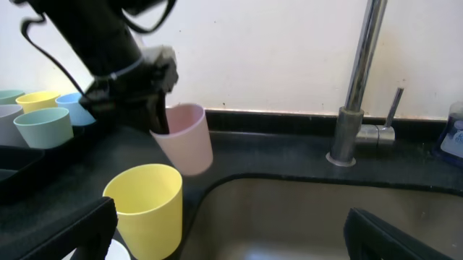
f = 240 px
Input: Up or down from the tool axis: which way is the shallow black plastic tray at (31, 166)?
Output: It's down.
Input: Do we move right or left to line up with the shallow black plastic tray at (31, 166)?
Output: Left, no doubt.
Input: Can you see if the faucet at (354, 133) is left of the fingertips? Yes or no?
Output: No
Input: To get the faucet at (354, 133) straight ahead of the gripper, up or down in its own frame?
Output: For pointing at the faucet at (354, 133), the required vertical shift in gripper coordinates is down.
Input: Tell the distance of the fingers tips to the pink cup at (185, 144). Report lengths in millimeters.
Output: approx 201 mm
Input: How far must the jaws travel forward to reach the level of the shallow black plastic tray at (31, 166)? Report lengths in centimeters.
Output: 20.3 cm or so.
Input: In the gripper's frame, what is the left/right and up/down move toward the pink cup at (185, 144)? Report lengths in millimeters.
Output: Move 59 mm to the left and 78 mm down.
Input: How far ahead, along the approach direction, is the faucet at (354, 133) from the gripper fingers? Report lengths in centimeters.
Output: Looks like 26.1 cm.
